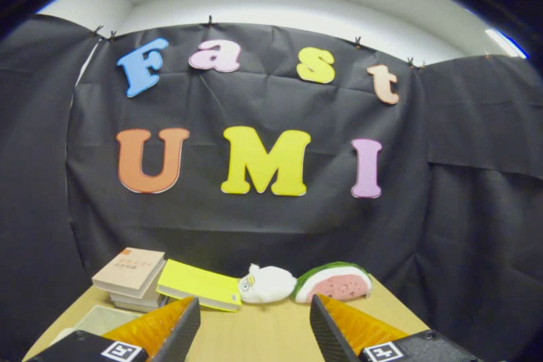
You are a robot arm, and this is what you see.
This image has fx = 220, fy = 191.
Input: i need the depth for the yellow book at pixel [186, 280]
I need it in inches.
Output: about 23.6 inches
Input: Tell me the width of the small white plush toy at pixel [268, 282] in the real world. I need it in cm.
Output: about 18.2 centimetres
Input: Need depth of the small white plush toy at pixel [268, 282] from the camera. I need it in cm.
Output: about 65.2 centimetres
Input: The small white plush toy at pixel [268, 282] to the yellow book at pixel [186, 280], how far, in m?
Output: about 0.251 metres
